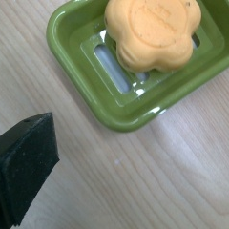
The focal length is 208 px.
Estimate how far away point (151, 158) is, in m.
0.174
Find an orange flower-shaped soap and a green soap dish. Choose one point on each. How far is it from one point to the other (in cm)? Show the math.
Orange flower-shaped soap: pixel (153, 31), depth ≈ 12.8 cm
Green soap dish: pixel (97, 102), depth ≈ 12.4 cm
Offset in the image plane ≈ 5.5 cm
Depth offset = 12.8 - 12.4 = 0.4 cm
Total distance = √(offset in the image plane² + depth offset²) = √(5.5² + 0.4²) = 5.5 cm
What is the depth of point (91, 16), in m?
0.145
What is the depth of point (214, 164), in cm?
18.3
